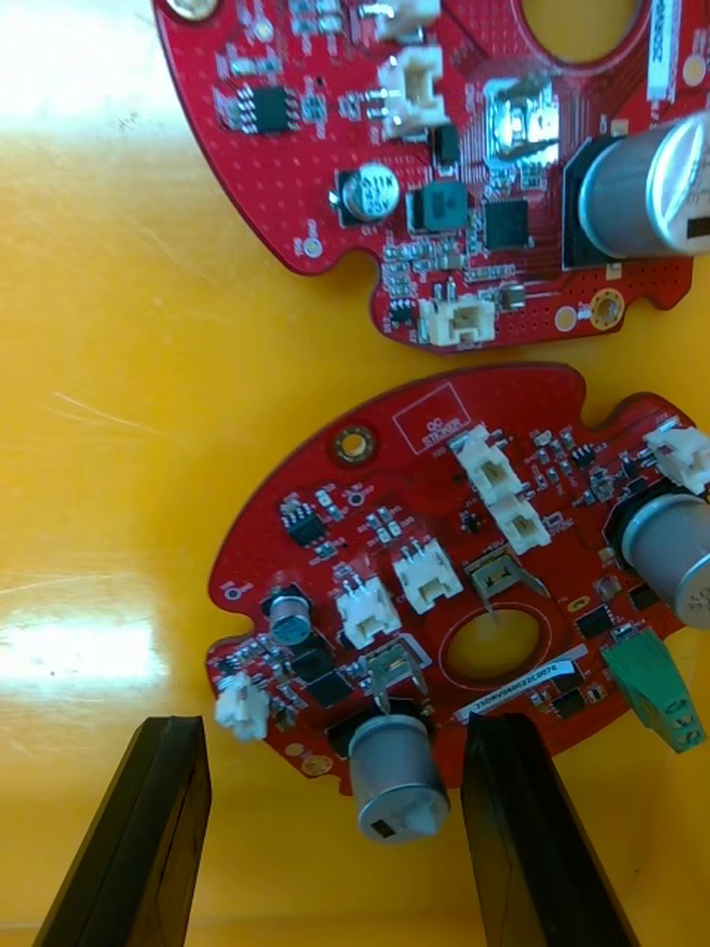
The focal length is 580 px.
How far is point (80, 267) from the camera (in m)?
0.09
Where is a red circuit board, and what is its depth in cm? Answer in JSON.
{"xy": [407, 462], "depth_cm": 8.8}
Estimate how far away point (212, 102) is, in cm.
7.1
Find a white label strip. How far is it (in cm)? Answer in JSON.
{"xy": [664, 37], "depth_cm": 7.8}
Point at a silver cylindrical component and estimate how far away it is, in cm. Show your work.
Pixel: (395, 780)
Opposite edges: (352, 786), (436, 771)
Span in pixels = sqrt((436 - 352)**2 + (786 - 771)**2) = 85 px
Physical span ~ 1.5 cm
Depth = focal length * physical span / span in pixels = 580 * 1.5 / 85 = 10.2 cm
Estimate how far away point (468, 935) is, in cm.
13.6
